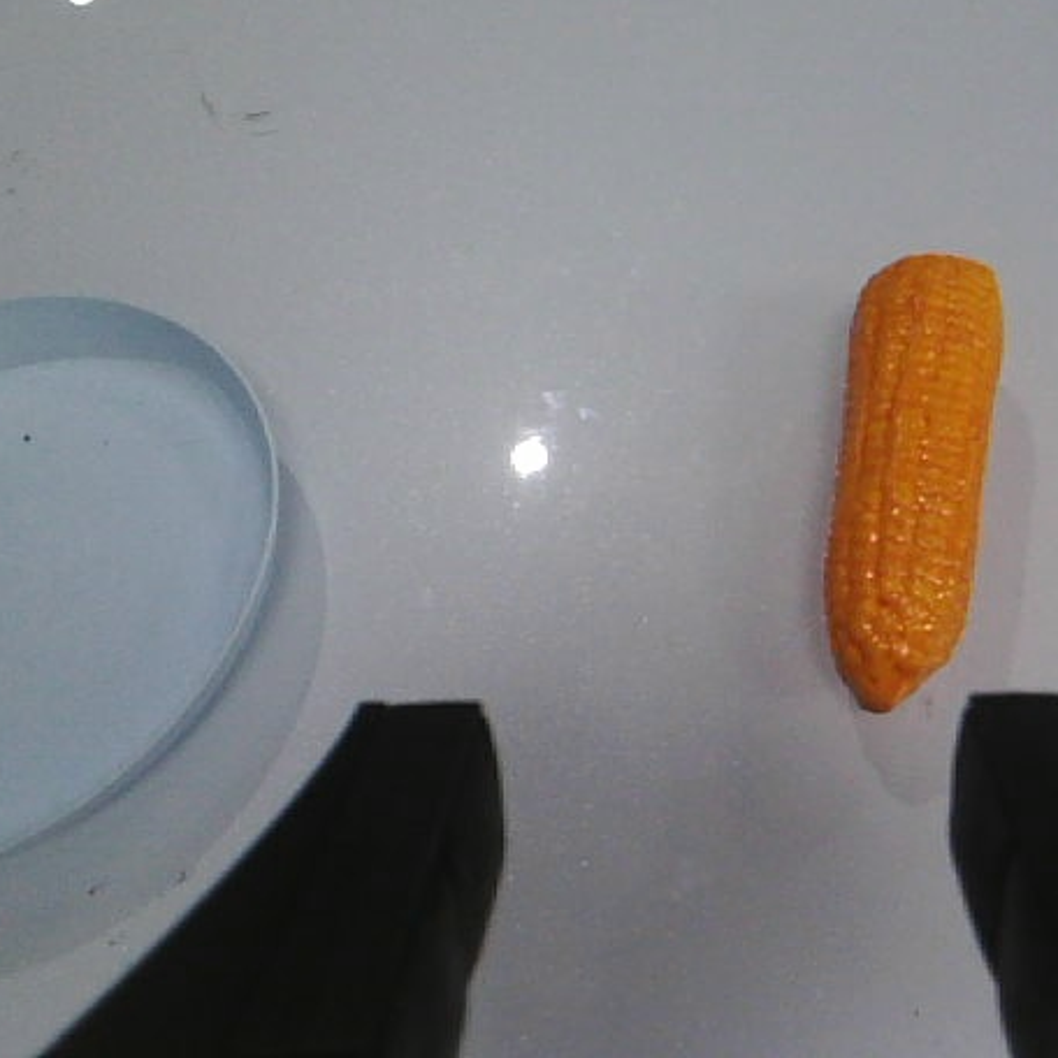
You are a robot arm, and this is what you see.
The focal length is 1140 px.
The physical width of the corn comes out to 3.9 centimetres.
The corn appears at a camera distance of 29.9 centimetres.
